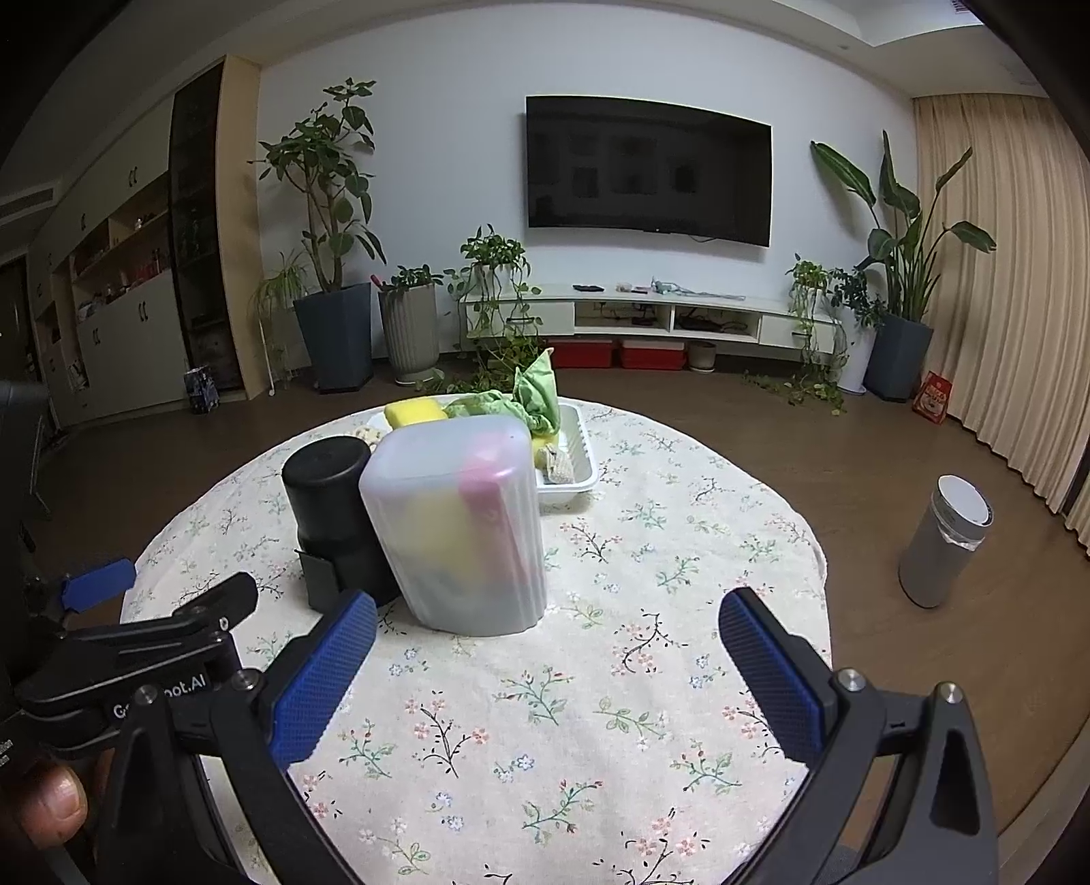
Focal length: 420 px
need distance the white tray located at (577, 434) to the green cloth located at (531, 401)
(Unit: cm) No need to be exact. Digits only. 8
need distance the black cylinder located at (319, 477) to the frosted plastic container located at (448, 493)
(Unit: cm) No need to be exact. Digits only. 10
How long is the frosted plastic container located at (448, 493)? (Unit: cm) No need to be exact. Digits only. 15
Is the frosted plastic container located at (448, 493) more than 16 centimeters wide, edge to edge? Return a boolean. false
